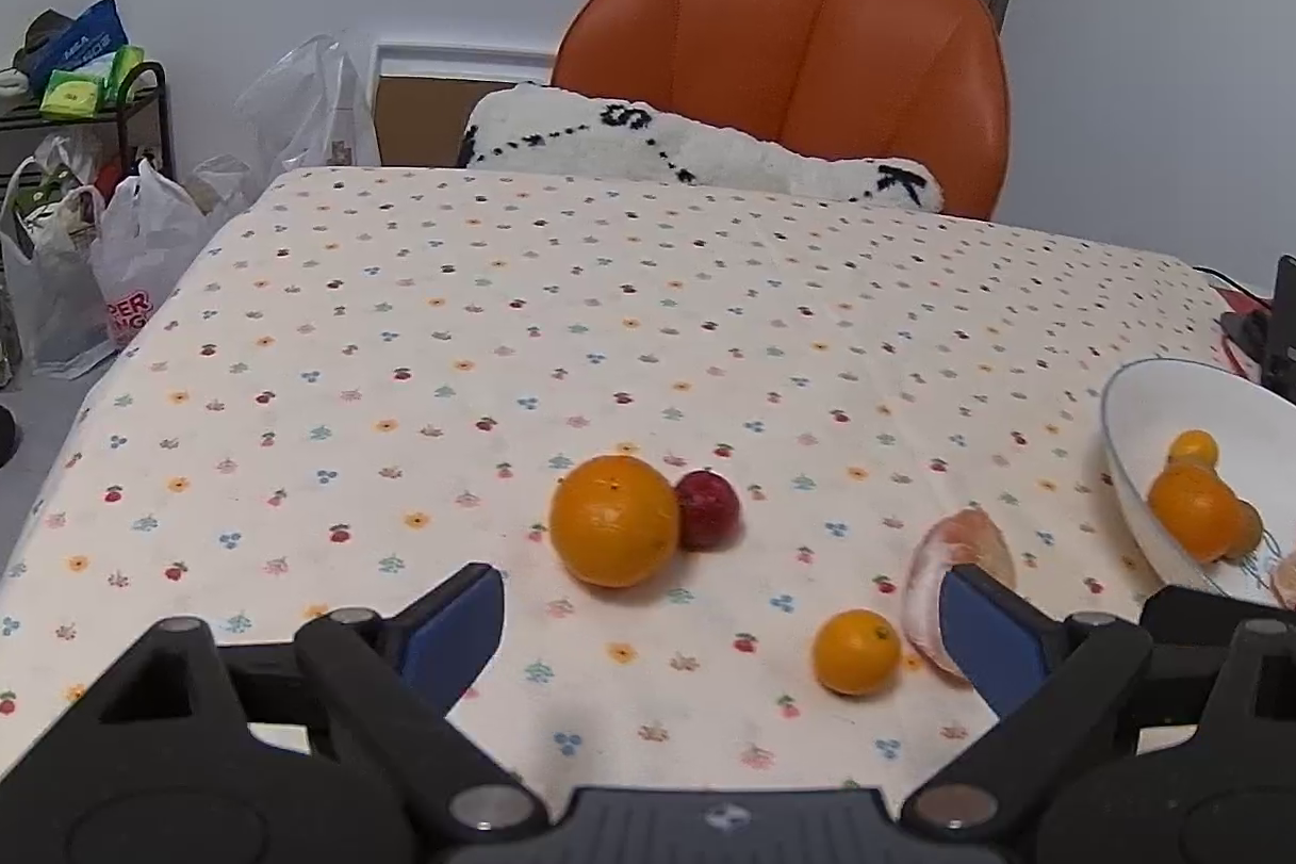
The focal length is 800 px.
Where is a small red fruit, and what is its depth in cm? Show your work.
Position in the image: (707, 509)
Endpoints: (705, 470), (713, 551)
Apparent size = sqrt((713 - 705)^2 + (551 - 470)^2) = 81 px
Real size: about 2.6 cm
Depth = focal length * real size / apparent size = 800 * 2.6 / 81 = 25.7 cm
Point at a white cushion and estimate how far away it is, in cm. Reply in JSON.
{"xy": [702, 150], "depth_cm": 74.0}
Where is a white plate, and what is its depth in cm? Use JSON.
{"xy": [1136, 411], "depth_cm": 33.2}
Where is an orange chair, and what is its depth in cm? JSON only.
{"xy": [785, 49], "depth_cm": 80.1}
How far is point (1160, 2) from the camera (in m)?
1.17
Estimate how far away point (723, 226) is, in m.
0.46
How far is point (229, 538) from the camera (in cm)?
21.2
